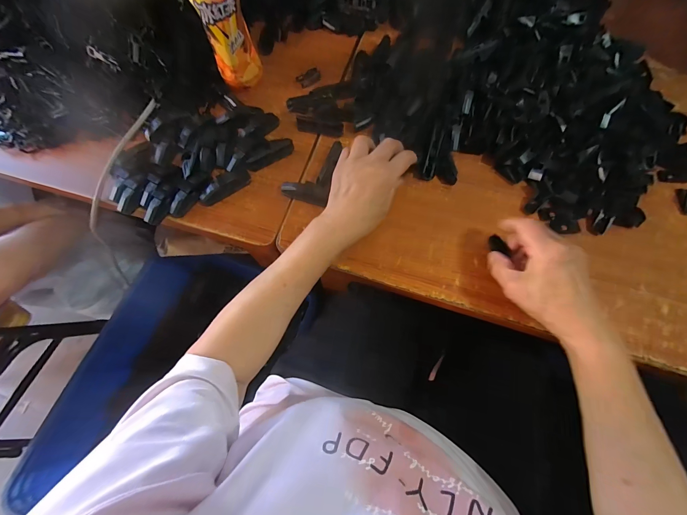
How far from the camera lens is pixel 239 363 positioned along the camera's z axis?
321mm

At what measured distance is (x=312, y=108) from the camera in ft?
1.546

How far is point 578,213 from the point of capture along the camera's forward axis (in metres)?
0.412

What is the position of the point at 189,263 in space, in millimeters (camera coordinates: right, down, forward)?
(-413, 14, 803)

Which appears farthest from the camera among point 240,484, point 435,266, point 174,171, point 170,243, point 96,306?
point 96,306

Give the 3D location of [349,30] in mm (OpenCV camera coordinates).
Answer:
(11, -409, 538)

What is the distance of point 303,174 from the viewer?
0.437 meters

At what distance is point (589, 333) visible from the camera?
27.7cm

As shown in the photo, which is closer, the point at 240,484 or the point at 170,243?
the point at 240,484

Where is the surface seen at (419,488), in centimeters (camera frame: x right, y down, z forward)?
(6.3, 19.3, 25.0)

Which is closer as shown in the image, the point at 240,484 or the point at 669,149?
the point at 240,484

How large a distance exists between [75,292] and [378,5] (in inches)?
38.50

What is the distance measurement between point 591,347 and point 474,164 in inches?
11.22

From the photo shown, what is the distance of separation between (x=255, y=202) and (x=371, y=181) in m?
0.174

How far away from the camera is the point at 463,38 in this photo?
0.515 m

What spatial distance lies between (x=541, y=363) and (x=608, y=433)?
0.159 m

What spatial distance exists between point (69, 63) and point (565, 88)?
74.6 cm

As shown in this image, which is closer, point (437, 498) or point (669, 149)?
point (437, 498)

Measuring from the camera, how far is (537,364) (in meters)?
0.429

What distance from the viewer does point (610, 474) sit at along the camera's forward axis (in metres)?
0.271

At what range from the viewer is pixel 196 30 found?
470 mm

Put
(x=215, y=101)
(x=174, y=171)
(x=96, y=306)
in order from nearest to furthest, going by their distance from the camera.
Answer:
1. (x=174, y=171)
2. (x=215, y=101)
3. (x=96, y=306)

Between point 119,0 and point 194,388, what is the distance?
0.566 m
